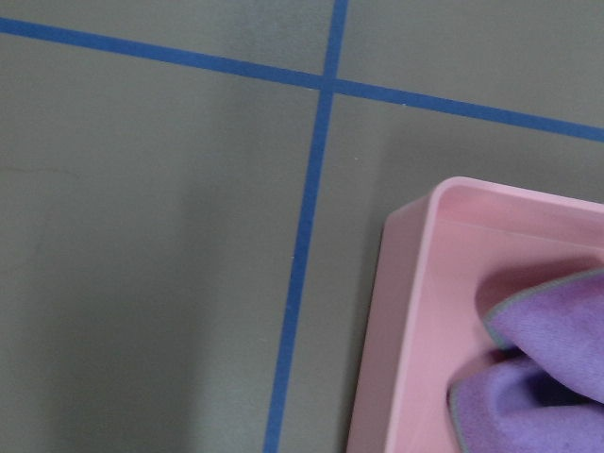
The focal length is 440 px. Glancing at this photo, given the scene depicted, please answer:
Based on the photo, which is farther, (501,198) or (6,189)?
(6,189)

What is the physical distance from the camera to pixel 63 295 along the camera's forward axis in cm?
28.7

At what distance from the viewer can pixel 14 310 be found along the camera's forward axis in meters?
0.28

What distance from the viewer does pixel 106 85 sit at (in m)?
0.29

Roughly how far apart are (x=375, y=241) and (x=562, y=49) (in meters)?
0.20

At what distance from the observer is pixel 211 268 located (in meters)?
0.30

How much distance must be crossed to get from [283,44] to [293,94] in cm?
3.6

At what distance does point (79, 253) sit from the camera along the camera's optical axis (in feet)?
0.95

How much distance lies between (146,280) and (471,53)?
282mm

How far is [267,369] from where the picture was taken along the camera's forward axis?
11.84 inches

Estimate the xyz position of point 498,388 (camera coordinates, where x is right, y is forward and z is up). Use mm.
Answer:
(131, 293, -110)

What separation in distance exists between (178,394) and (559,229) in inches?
10.80

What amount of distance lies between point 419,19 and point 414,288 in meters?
0.21

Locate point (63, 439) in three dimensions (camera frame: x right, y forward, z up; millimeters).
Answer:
(-158, 286, -141)

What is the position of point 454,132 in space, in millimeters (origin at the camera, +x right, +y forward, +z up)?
(110, 317, 67)

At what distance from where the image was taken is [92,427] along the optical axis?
288mm

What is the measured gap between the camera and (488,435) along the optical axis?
285mm

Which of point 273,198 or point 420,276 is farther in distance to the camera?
point 273,198

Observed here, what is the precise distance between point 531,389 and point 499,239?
4.14 inches

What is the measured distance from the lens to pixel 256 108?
0.991 feet

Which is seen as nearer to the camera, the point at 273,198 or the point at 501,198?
the point at 501,198
